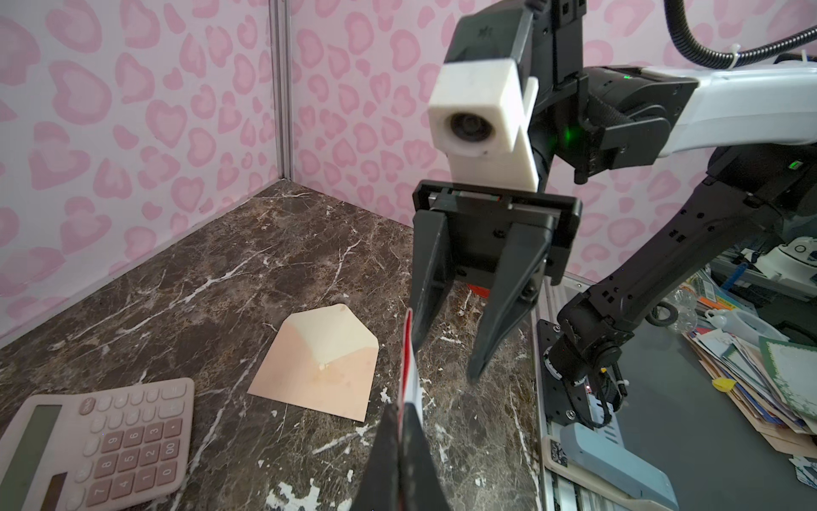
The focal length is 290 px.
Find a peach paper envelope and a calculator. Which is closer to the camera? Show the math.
Peach paper envelope: at (316, 371), depth ≈ 42.0 cm
Calculator: at (95, 451), depth ≈ 29.0 cm
Comparison: 29.0 < 42.0
Closer to the camera: calculator
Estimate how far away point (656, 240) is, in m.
0.371
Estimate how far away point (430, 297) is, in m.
0.174
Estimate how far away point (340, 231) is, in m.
0.683
